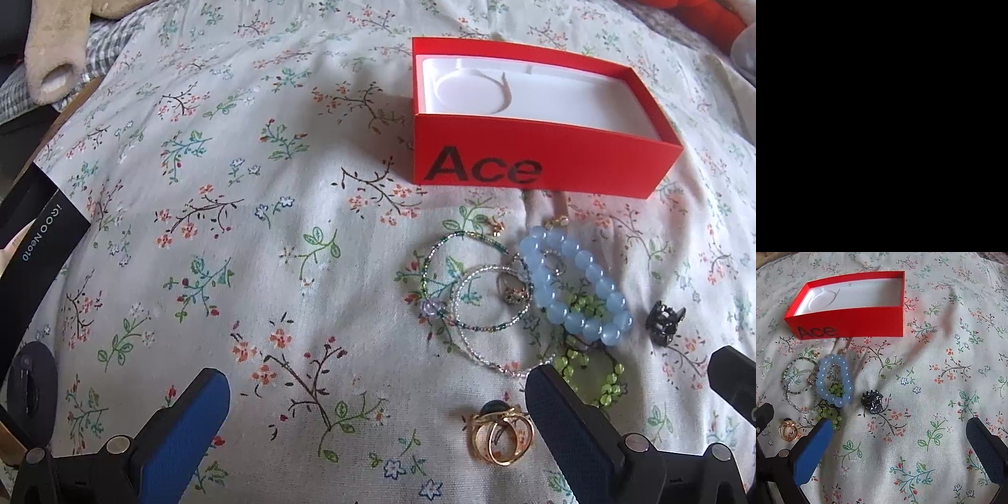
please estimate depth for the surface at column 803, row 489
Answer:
Approx. 13.4 centimeters.
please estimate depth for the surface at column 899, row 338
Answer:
Approx. 22.1 centimeters.
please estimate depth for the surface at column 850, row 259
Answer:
Approx. 35.8 centimeters.
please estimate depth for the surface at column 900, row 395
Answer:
Approx. 18.4 centimeters.
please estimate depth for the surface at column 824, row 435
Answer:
Approx. 9.7 centimeters.
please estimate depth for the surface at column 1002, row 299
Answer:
Approx. 25.3 centimeters.
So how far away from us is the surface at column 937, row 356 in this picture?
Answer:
Approx. 19.7 centimeters.
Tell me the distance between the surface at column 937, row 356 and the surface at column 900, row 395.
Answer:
Approx. 7.2 centimeters.
